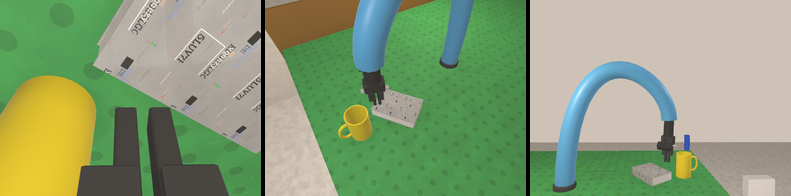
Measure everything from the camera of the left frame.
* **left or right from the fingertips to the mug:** Left
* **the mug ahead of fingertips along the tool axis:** 0.7 centimeters
